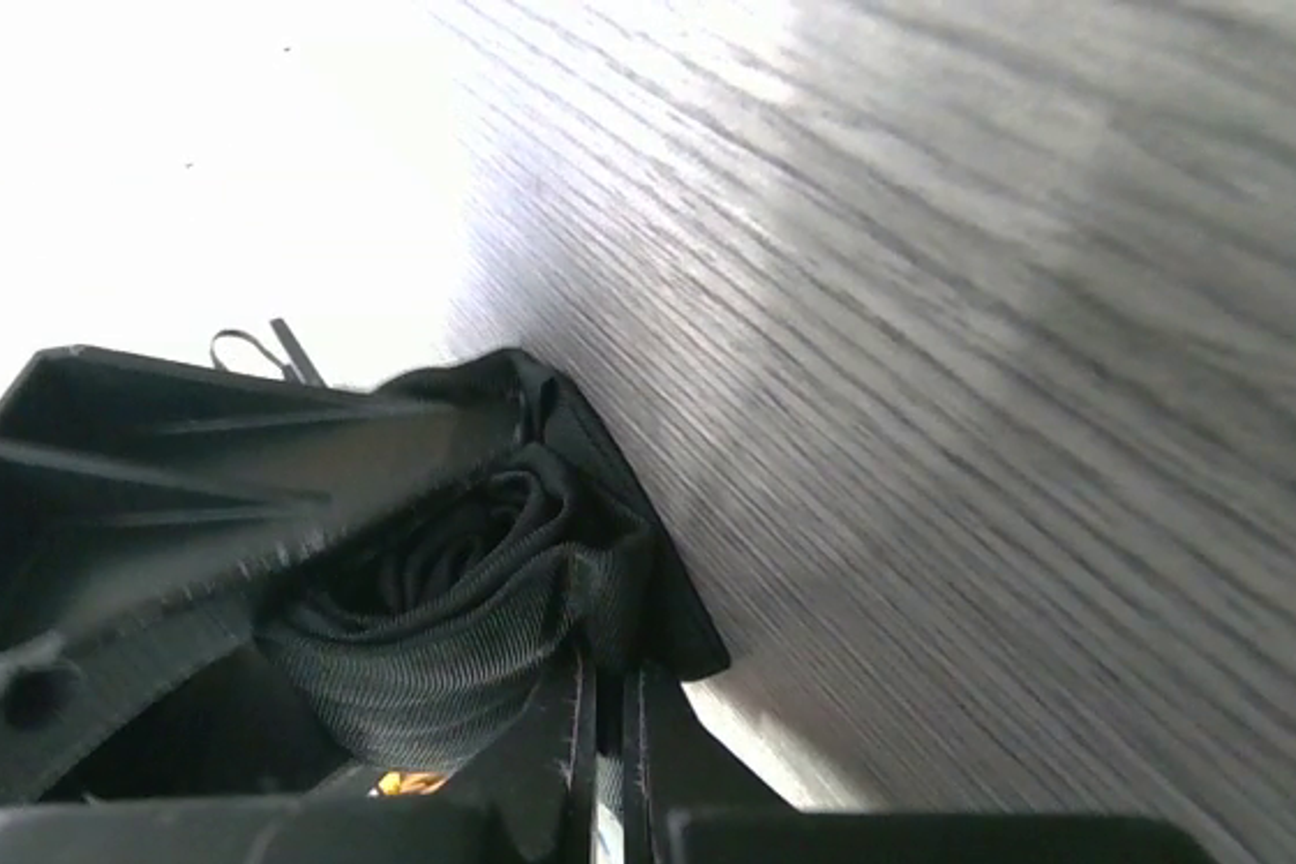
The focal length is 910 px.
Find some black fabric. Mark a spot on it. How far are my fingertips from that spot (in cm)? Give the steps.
Where the fingertips would meet: pixel (619, 662), depth ≈ 14.9 cm
Black fabric: pixel (419, 636), depth ≈ 12.8 cm
Ahead = object depth - fingertip depth = 12.8 - 14.9 = -2.1 cm
Right of the fingertips ≈ -2.8 cm
Down from the fingertips ≈ -0.6 cm
Straight-line distance = √(ahead² + right² + down²) = √((-2.1)² + (-2.8)² + (-0.6)²) = 3.6 cm
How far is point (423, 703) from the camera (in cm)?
13.2
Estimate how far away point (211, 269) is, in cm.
77.6
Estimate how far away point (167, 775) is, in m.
0.155
